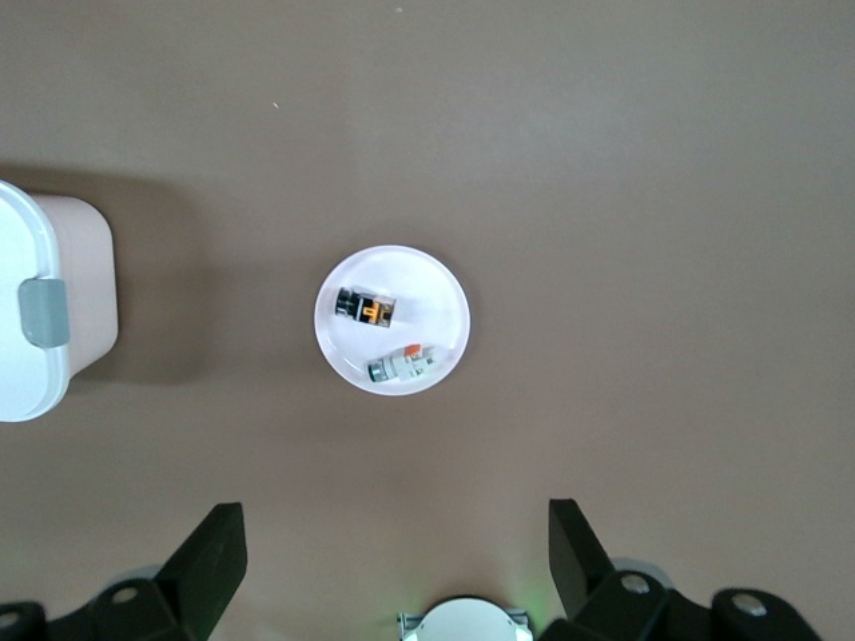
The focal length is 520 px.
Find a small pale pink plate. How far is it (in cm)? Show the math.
Location: (442, 287)
Endpoints: (314, 321), (470, 321)
Size in the image = 470 - 314 = 156 px
Actual size ≈ 18.7 cm
Depth = focal length * actual size / size in the image = 520 * 18.7 / 156 = 62.3 cm
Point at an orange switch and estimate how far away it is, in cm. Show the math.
Location: (368, 311)
Endpoints: (337, 301), (392, 313)
Size in the image = sqrt((392 - 337)^2 + (313 - 301)^2) = 56 px
Actual size ≈ 6.6 cm
Depth = focal length * actual size / size in the image = 520 * 6.6 / 56 = 61.3 cm
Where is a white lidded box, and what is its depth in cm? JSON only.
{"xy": [67, 267], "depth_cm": 49.8}
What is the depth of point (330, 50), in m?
0.557
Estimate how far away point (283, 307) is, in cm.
63.3
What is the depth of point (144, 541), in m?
0.725
